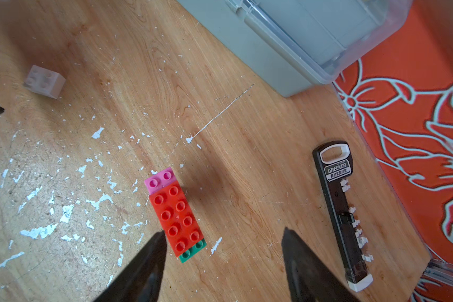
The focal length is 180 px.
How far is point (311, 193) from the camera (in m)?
0.370
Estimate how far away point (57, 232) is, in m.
0.242
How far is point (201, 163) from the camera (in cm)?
31.4
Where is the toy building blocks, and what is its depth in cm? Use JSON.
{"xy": [176, 218], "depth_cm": 18.2}
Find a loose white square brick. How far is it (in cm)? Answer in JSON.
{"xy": [44, 82], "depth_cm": 25.2}
